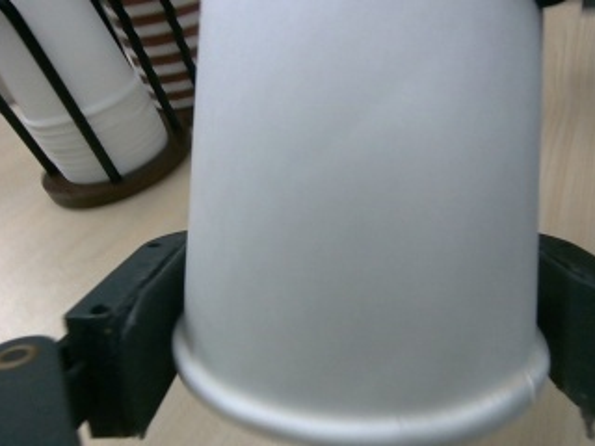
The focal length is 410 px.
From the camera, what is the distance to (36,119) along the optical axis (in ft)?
0.820

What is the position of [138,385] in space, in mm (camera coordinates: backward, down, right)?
(-69, 27, -27)

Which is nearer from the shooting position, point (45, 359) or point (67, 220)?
point (45, 359)

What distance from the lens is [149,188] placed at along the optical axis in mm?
274

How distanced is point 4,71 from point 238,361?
257 millimetres

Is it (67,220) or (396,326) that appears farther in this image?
(67,220)

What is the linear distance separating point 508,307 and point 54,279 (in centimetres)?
23.3

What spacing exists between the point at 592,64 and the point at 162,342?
12.64 inches

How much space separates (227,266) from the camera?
0.203ft

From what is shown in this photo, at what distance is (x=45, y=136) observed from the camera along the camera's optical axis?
25.5 centimetres

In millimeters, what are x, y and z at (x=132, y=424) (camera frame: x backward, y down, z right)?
(-68, 34, -27)

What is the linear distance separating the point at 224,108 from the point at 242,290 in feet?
0.090

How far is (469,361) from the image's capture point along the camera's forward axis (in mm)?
56

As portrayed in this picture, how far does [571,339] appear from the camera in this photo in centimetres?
6.9

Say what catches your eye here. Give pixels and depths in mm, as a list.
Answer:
- cup [363, 168]: 53 mm

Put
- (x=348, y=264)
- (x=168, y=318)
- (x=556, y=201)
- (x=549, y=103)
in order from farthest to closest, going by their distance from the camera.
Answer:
(x=549, y=103)
(x=556, y=201)
(x=168, y=318)
(x=348, y=264)

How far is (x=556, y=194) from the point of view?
0.186 m

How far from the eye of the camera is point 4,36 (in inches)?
8.51
